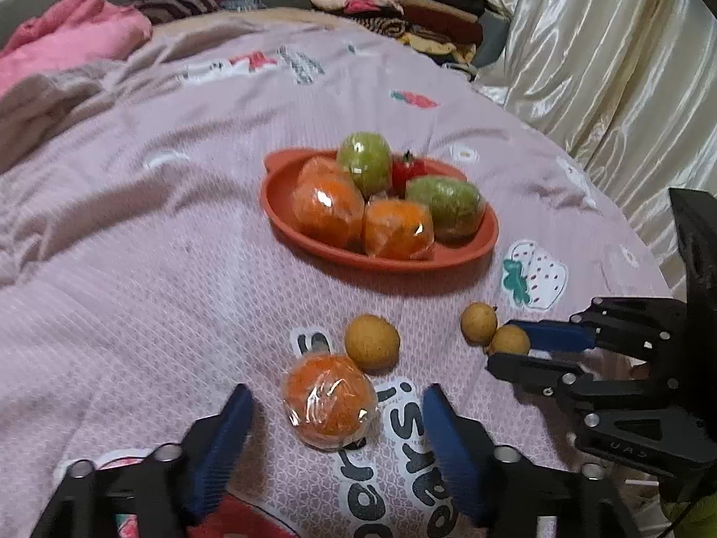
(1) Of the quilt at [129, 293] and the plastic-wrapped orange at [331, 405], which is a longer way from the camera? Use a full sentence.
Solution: Between the quilt at [129, 293] and the plastic-wrapped orange at [331, 405], the more distant from the lens is the quilt.
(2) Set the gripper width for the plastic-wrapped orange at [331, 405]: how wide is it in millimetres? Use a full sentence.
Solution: To grasp the plastic-wrapped orange at [331, 405], the gripper must open about 35 millimeters.
